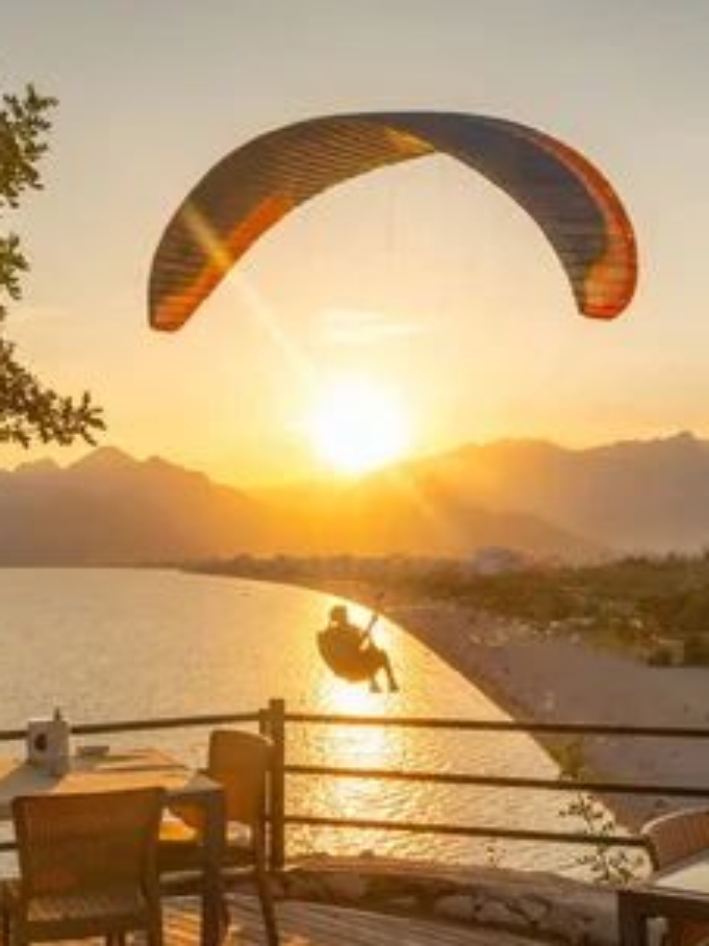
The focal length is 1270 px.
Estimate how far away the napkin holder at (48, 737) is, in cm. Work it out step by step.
Opposite edges: (57, 706), (57, 776)
True span ≈ 29.7 cm
Span in pixels = 776 - 706 = 70 px
Distance from the camera = focal length * true span / span in pixels = 1270 * 29.7 / 70 = 538.8 cm
